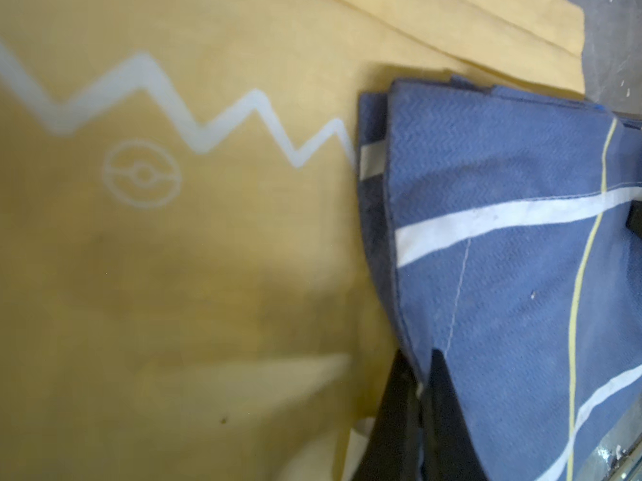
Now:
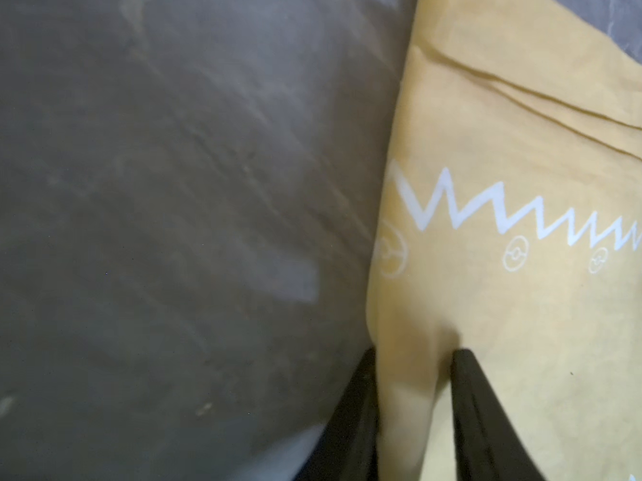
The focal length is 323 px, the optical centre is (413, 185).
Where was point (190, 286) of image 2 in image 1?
out of view
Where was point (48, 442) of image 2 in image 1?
out of view
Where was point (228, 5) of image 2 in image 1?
out of view
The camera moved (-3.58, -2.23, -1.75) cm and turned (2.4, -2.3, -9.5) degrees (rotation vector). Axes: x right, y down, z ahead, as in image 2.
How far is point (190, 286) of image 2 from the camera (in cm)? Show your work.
Match in image 1: out of view, so can't triangulate
Depth ~ 6.6 cm
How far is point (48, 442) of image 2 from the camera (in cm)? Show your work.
Match in image 1: out of view, so can't triangulate
Depth ~ 5.8 cm
